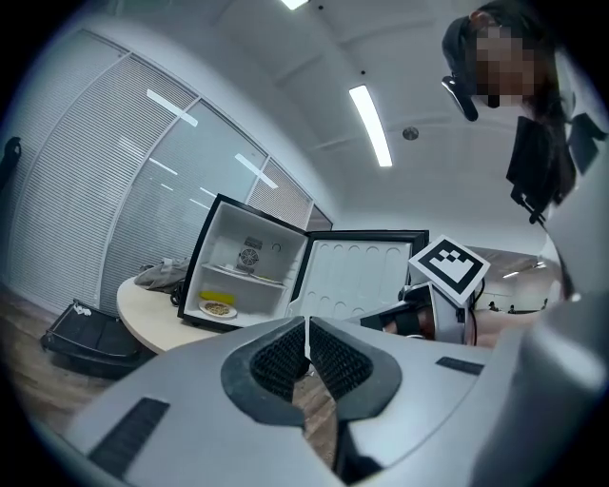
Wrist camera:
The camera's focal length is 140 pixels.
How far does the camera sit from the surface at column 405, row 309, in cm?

10.6 centimetres

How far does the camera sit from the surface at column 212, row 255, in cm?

58.5 centimetres

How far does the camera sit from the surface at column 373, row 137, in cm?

141.5 centimetres

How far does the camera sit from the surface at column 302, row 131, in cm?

203.6 centimetres

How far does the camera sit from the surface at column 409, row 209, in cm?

231.1 centimetres

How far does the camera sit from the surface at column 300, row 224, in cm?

227.8 centimetres

